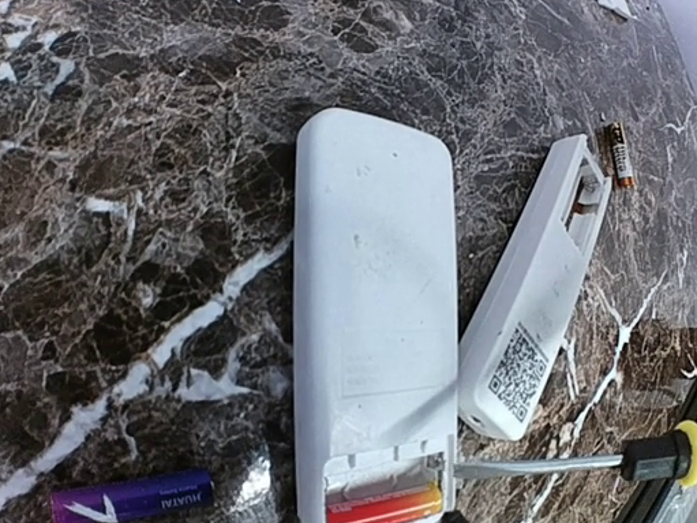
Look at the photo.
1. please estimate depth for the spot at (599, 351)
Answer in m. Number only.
0.229
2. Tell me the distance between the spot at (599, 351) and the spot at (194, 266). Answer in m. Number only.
0.215
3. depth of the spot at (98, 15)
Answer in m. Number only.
0.111
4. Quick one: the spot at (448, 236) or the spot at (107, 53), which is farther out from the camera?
spot at (448, 236)
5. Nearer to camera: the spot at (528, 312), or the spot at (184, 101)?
spot at (184, 101)
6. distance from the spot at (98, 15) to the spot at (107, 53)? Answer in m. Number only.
0.014
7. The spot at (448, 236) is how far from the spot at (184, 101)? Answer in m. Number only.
0.090
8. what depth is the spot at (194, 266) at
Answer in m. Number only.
0.121
